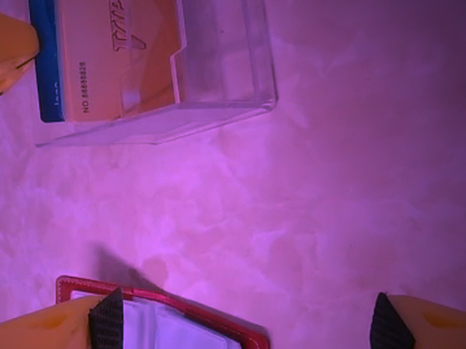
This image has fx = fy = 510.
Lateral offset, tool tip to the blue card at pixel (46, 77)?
left by 9.7 centimetres
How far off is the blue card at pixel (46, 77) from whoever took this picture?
25.2 centimetres
